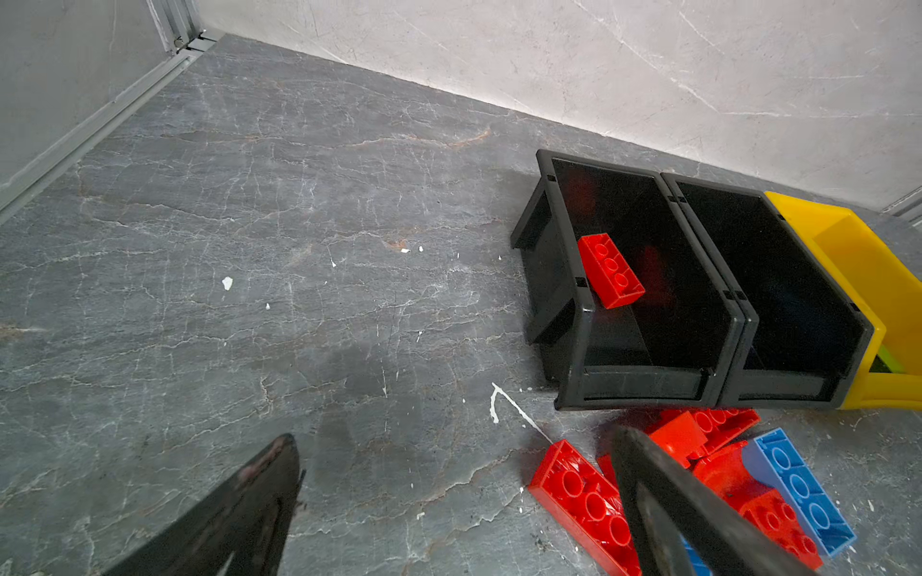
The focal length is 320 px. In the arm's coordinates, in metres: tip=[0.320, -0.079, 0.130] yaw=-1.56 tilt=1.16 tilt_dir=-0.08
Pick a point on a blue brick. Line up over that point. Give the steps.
Blue brick: at (773, 461)
Going straight down, the gripper lands at: (414, 505)
Offset right in the image: about 0.249 m
Offset up in the image: about 0.026 m
Image right, in the arm's axes = (cos(yaw), sin(yaw)) = (cos(-1.56), sin(-1.56)) = (0.011, -1.000)
Image up, in the arm's axes = (-sin(yaw), cos(yaw)) = (1.000, 0.011)
Move = offset right * image right + offset up * image up = 0.249 * (0.011, -1.000) + 0.026 * (1.000, 0.011) = (0.029, -0.249) m
Goal = tip + move = (0.320, -0.079) + (0.029, -0.249) = (0.349, -0.328) m
Length of the move = sqrt(0.029^2 + (-0.249)^2) = 0.251 m
Already lined up (within 0.02 m)? 0.251 >= 0.02, so no
